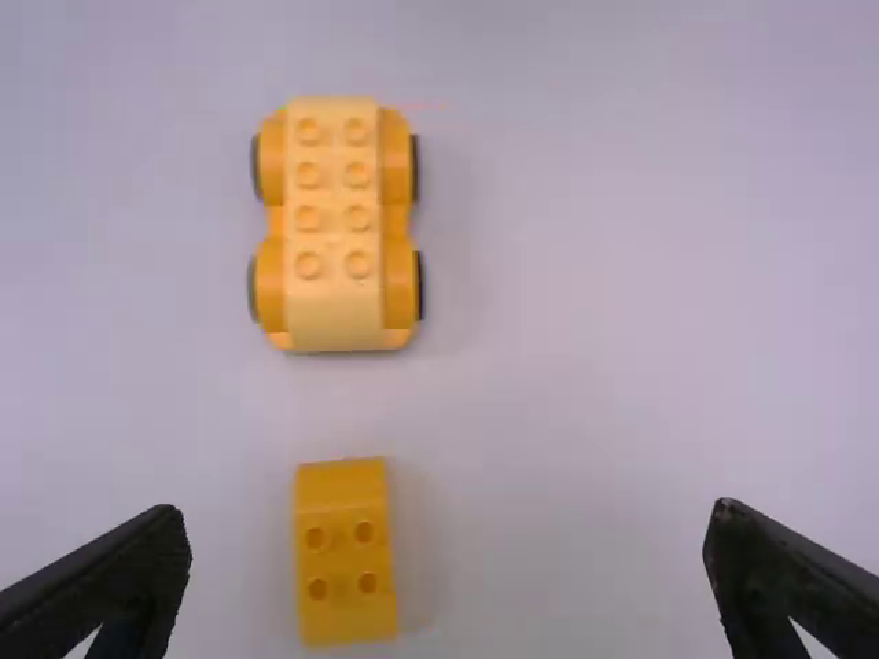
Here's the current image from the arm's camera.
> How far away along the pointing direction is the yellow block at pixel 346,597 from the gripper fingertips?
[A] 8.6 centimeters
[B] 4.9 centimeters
B
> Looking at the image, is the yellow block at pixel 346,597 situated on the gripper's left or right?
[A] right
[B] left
B
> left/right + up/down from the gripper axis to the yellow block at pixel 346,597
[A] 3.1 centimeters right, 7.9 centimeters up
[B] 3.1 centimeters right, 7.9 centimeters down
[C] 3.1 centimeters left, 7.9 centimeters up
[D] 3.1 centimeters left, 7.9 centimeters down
D
